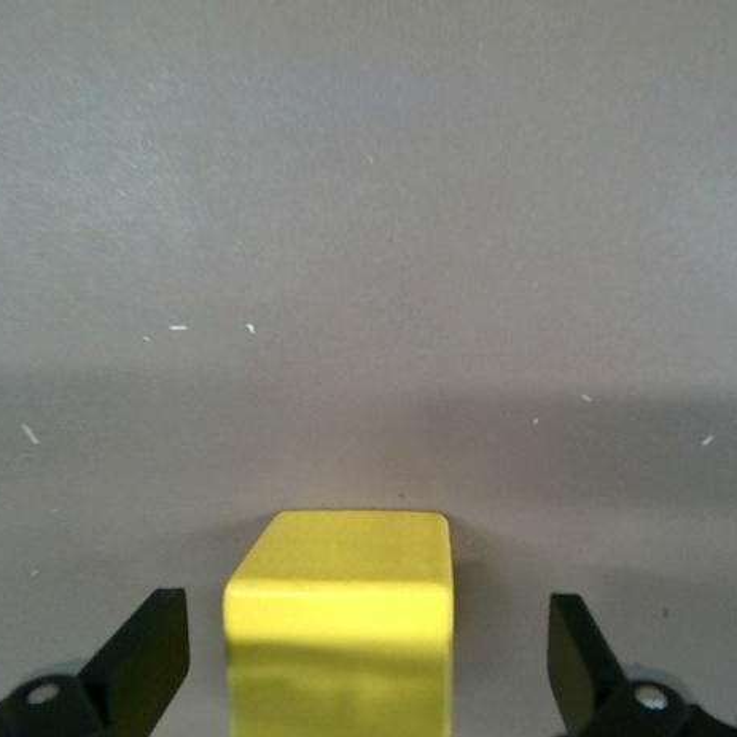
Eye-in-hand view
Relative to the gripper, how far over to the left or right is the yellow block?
0.6cm to the left
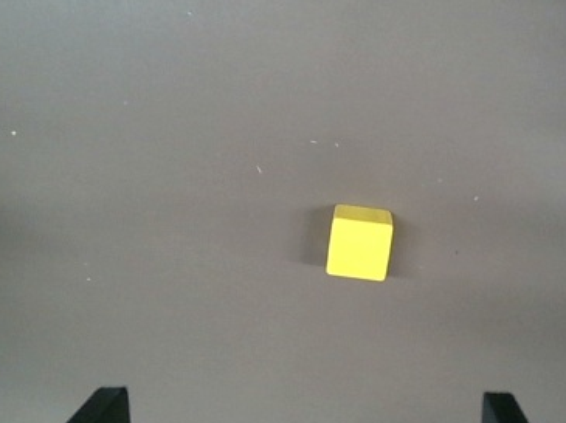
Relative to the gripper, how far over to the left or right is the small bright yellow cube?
2.0cm to the right
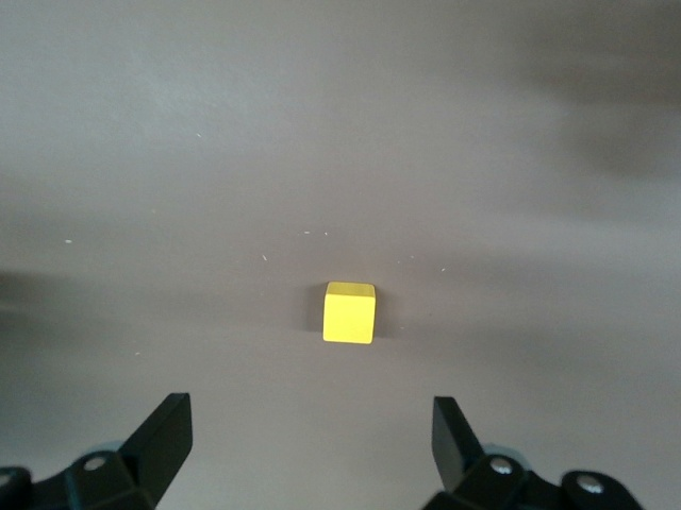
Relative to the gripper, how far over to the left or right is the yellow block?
1.8cm to the right
